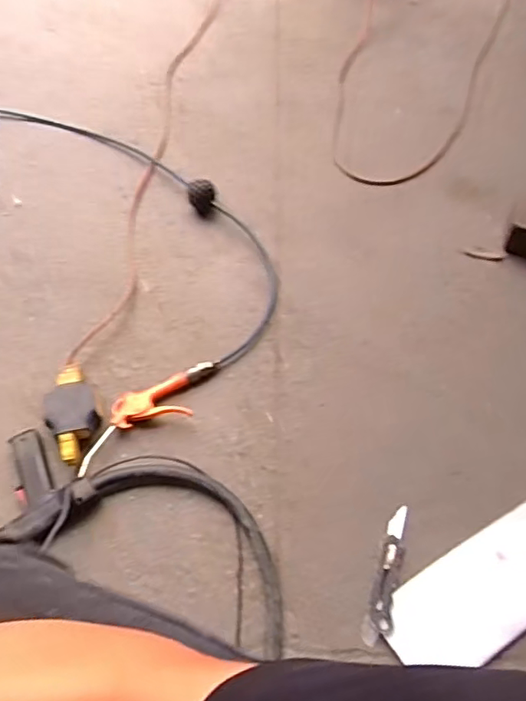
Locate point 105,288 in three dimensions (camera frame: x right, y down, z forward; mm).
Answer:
(-294, -115, 1046)

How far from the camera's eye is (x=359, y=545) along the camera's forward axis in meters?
0.847

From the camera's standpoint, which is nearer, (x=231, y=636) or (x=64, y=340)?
(x=231, y=636)

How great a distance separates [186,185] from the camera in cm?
110.6

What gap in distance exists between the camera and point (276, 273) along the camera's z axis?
1.046 metres

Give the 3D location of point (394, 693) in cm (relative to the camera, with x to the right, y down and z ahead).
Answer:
(5.0, 13.0, 21.2)

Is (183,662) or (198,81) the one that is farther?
(198,81)

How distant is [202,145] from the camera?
1250 mm

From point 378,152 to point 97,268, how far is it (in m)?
0.683

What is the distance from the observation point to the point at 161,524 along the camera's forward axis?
0.857m

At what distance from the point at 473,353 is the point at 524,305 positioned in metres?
0.148

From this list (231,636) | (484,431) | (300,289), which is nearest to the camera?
(231,636)

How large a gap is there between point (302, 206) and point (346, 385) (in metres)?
0.388

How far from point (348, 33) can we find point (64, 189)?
0.803 m

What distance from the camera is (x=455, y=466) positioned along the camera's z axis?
922 mm

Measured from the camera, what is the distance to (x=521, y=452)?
36.88 inches

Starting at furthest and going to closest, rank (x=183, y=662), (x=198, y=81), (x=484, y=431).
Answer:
(x=198, y=81), (x=484, y=431), (x=183, y=662)

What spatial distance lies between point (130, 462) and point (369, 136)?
909 millimetres

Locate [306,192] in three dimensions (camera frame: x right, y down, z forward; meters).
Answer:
(0.086, -0.314, 1.117)

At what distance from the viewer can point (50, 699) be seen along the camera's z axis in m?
0.282

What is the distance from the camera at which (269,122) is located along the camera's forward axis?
1266 mm

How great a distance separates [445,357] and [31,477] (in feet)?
2.312

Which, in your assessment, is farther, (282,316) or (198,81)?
(198,81)
